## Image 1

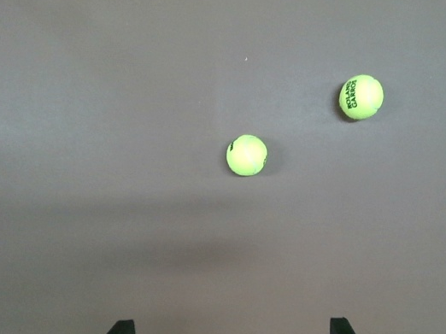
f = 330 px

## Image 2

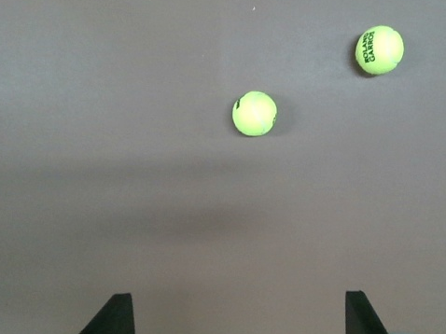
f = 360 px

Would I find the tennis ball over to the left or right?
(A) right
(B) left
A
